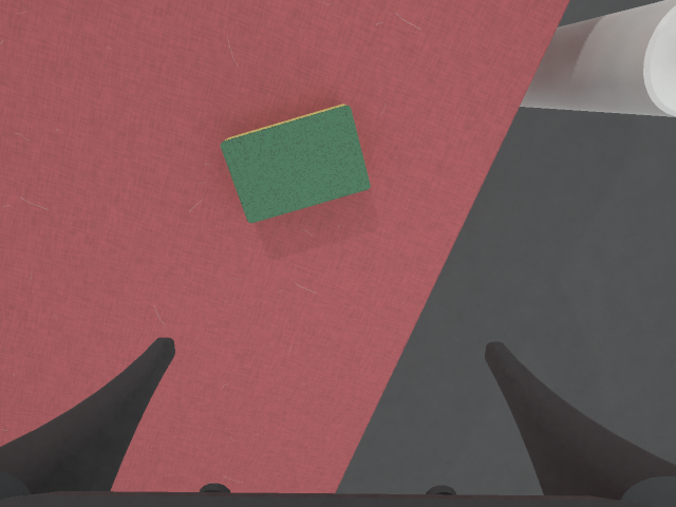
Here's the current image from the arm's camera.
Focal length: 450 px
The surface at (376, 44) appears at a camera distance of 0.340 m.
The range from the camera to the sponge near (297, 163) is 0.332 m.
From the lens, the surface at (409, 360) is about 1.237 m away.
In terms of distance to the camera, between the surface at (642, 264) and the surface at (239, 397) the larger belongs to the surface at (642, 264).
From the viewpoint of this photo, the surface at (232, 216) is 0.375 m away.
